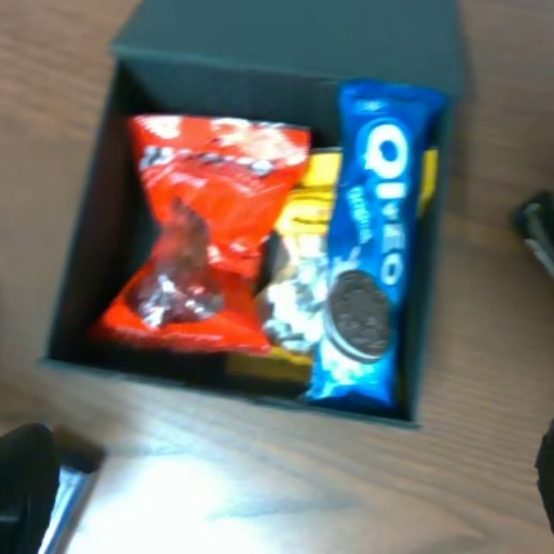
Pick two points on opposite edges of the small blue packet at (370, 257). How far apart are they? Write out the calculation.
Actual span ≈ 17.2 cm
Edge pixels: (350, 409), (394, 85)
Span in pixels = √((394 - 350)² + (409 - 85)²) = 327 px
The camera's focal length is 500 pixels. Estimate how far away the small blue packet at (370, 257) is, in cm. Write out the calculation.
Depth = focal length · actual span / span in pixels = 500 · 17.2 / 327 = 26.3 cm
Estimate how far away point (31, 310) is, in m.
0.340
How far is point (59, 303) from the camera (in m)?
0.259
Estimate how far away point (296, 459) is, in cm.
31.7
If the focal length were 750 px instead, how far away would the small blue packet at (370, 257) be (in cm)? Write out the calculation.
Depth = focal length · actual span / span in pixels = 750 · 17.2 / 327 = 39.4 cm
